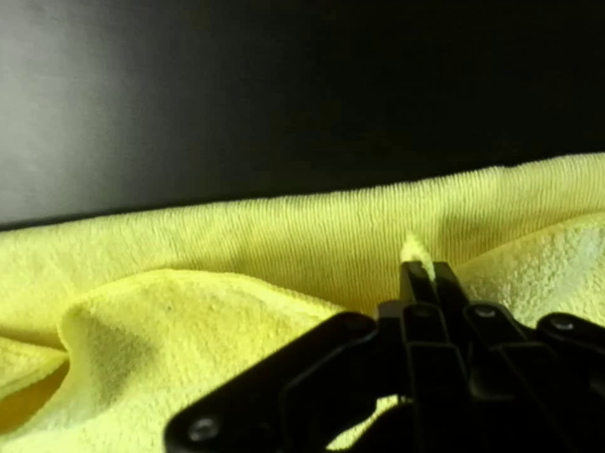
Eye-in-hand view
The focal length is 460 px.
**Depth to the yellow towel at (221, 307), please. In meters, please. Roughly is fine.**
Somewhere near 0.22 meters.

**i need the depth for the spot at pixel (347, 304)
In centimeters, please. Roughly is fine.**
Somewhere near 22 centimeters.

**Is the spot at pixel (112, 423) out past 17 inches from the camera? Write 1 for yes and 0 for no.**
0

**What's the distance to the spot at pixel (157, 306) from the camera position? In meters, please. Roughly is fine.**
Around 0.22 meters.

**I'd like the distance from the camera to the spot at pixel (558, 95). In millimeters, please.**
Close to 187 millimeters.

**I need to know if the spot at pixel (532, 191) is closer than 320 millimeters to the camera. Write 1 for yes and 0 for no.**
1

